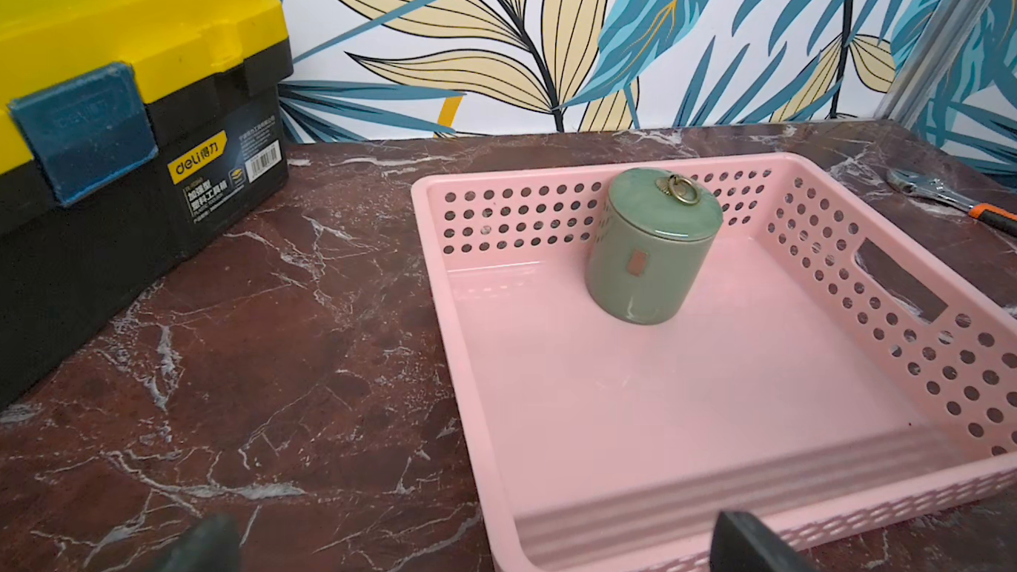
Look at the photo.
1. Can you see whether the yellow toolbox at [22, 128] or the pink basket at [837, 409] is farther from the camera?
pink basket
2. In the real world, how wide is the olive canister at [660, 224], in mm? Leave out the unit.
75
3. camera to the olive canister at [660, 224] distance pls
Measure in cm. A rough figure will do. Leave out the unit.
33
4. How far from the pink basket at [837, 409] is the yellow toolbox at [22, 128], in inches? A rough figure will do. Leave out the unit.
20
